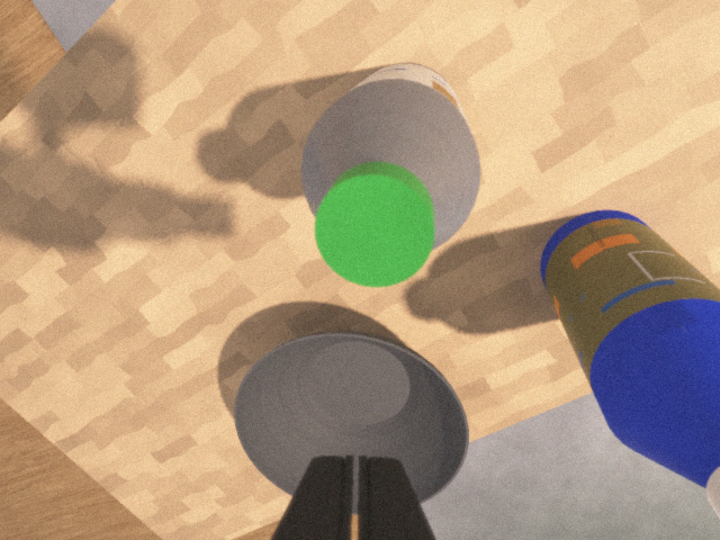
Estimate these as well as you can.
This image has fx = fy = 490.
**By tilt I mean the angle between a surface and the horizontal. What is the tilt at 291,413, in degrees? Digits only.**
47

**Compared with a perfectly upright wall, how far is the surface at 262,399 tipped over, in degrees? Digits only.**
36

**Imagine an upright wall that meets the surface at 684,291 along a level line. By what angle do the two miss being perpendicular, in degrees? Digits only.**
90

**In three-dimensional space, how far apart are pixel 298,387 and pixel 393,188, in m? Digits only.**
0.266

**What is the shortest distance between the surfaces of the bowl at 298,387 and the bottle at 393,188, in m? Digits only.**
0.080

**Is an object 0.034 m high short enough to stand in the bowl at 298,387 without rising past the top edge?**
yes

